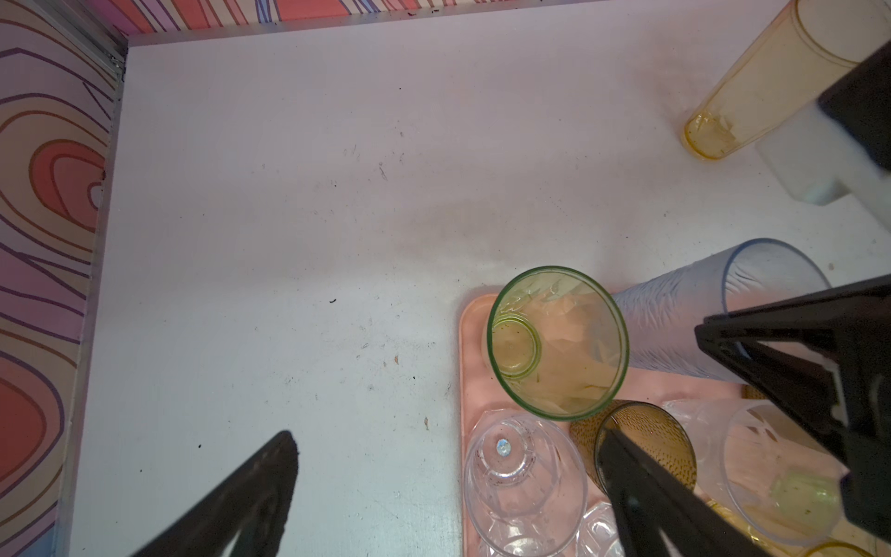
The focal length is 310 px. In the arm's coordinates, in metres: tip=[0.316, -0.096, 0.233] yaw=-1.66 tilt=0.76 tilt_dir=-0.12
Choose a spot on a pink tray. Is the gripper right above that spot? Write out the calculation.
Pink tray: at (657, 387)
Going straight down, the gripper lands at: (439, 399)
Gap right in the picture ≈ 0.216 m
Gap up in the picture ≈ 0.007 m
Picture right, in the arm's axes = (cos(yaw), sin(yaw)) = (cos(-1.66), sin(-1.66)) = (-0.089, -0.996)
Picture up, in the arm's axes = (-sin(yaw), cos(yaw)) = (0.996, -0.089)
Move = gap right * picture right + gap up * picture up = 0.216 * (-0.089, -0.996) + 0.007 * (0.996, -0.089) = (-0.012, -0.216) m
New position = tip + move = (0.316, -0.096) + (-0.012, -0.216) = (0.304, -0.312) m
Distance to move = sqrt((-0.012)^2 + (-0.216)^2) = 0.216 m
Lined up (within 0.02 m)? 0.216 >= 0.02, so no
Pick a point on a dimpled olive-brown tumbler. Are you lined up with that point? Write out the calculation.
Dimpled olive-brown tumbler: at (642, 420)
Going straight down, the gripper lands at: (439, 399)
Gap right in the picture ≈ 0.146 m
Gap up in the picture ≈ -0.010 m
Picture right, in the arm's axes = (cos(yaw), sin(yaw)) = (cos(-1.66), sin(-1.66)) = (-0.089, -0.996)
Picture up, in the arm's axes = (-sin(yaw), cos(yaw)) = (0.996, -0.089)
Move = gap right * picture right + gap up * picture up = 0.146 * (-0.089, -0.996) + (-0.010) * (0.996, -0.089) = (-0.023, -0.145) m
New position = tip + move = (0.316, -0.096) + (-0.023, -0.145) = (0.293, -0.241) m
Distance to move = sqrt((-0.023)^2 + (-0.145)^2) = 0.147 m
Lined up (within 0.02 m)? 0.147 >= 0.02, so no
